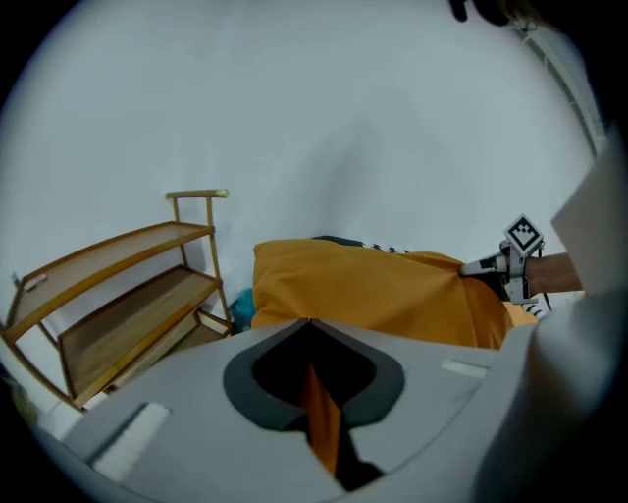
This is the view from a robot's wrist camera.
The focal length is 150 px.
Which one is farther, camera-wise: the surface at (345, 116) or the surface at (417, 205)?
the surface at (417, 205)
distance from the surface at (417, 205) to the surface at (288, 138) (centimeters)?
about 56.5 cm
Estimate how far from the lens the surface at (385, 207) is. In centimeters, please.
about 52.8 cm
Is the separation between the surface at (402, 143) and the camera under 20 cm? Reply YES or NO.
NO
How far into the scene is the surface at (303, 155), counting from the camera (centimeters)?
about 50.9 cm
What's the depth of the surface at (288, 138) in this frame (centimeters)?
about 48.9 cm
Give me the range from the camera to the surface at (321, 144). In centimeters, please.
about 48.5 cm
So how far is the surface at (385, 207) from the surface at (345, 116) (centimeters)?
about 37.8 cm
